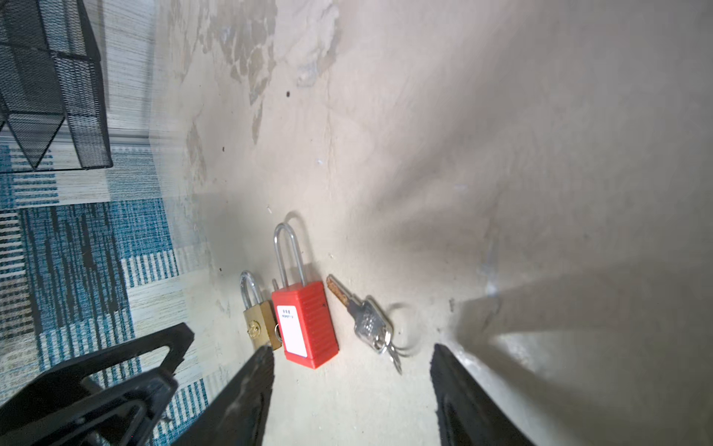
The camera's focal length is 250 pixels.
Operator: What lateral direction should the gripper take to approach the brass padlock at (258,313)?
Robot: Left.
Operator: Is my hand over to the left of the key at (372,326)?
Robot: Yes.
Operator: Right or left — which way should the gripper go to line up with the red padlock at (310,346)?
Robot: Left.
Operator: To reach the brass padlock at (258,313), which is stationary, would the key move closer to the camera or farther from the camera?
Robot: Farther.
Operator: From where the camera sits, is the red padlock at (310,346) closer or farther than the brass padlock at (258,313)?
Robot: Closer.
